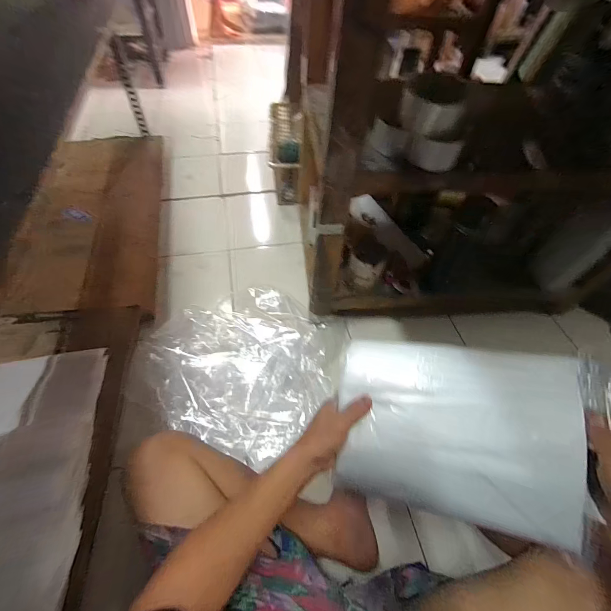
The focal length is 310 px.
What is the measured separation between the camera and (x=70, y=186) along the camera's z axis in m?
1.024

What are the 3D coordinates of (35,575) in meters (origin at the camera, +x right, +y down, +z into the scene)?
(-0.421, 0.421, 0.472)

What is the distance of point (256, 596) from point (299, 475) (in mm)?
158

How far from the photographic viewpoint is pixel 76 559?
50.5cm

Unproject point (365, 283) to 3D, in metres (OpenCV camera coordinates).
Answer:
(0.137, -0.050, 0.708)

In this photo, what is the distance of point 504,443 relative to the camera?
0.376 metres

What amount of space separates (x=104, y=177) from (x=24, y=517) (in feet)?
3.432

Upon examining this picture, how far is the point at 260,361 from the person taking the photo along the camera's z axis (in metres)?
0.716

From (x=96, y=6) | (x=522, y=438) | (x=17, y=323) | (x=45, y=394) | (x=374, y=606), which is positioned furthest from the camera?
(x=96, y=6)

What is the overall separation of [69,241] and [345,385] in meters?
0.938

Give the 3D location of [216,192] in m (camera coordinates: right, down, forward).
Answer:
(-0.327, -0.416, 1.129)

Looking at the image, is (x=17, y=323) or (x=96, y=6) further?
(x=96, y=6)

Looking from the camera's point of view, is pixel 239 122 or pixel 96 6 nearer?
pixel 96 6

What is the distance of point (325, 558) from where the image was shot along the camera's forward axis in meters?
0.534

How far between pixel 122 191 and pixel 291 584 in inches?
47.32

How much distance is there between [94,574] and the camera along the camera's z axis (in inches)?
19.94

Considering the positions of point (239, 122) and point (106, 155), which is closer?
point (106, 155)

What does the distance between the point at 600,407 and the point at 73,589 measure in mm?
795

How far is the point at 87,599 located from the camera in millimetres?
486

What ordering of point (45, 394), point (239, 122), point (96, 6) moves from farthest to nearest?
point (239, 122), point (96, 6), point (45, 394)

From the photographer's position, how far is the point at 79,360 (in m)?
0.688

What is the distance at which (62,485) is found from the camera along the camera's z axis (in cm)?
53.9

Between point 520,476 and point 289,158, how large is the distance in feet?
3.403
